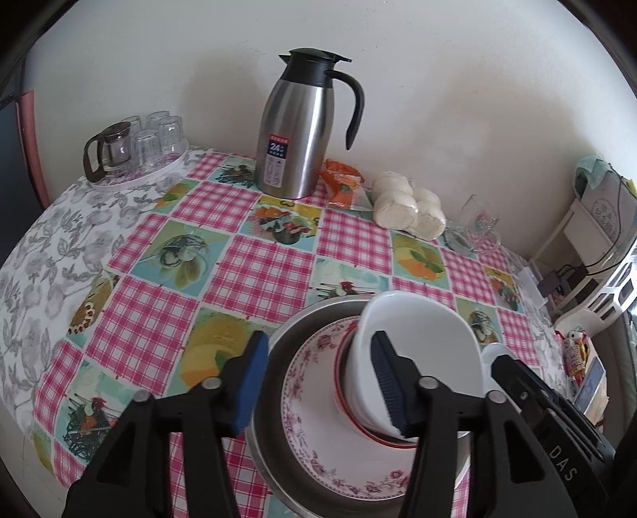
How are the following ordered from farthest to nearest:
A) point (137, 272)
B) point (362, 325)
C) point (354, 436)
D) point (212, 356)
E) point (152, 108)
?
point (152, 108), point (137, 272), point (212, 356), point (354, 436), point (362, 325)

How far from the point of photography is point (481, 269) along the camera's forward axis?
0.453 meters

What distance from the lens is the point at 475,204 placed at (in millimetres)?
395

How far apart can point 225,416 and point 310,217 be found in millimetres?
378

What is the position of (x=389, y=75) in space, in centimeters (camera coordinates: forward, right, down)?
(36.3, 14.8, -40.7)

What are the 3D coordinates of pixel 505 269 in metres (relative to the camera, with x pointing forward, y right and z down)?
(0.481, 0.470, -0.011)

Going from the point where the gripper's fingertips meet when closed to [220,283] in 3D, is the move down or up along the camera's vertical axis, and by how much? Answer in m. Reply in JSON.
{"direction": "up", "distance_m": 0.023}

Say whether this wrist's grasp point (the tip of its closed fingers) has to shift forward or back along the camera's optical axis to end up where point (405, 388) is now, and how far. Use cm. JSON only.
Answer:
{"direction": "back", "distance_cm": 5.3}

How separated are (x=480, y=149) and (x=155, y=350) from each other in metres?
0.716

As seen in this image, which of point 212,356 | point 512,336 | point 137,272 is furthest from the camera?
point 512,336

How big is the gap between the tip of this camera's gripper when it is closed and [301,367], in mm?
86

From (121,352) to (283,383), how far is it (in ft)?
0.637

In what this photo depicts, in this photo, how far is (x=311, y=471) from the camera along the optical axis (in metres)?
0.137

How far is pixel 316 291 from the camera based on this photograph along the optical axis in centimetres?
31.8

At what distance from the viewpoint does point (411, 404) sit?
0.071 m

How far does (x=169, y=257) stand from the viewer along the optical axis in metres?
0.294

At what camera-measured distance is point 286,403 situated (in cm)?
17.2

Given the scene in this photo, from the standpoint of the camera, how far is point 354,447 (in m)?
0.174

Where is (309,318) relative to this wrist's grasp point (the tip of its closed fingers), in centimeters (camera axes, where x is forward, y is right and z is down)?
(9.5, -0.7, 0.6)

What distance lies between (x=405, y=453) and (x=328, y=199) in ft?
1.412

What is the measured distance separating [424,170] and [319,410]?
54.8 cm

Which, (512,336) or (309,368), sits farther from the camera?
(512,336)

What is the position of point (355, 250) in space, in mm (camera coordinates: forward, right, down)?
(382, 60, -37)

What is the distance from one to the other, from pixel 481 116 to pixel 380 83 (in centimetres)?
24.3

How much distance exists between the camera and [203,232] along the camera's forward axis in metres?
0.336

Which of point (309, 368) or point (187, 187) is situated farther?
point (187, 187)

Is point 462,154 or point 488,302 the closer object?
point 488,302
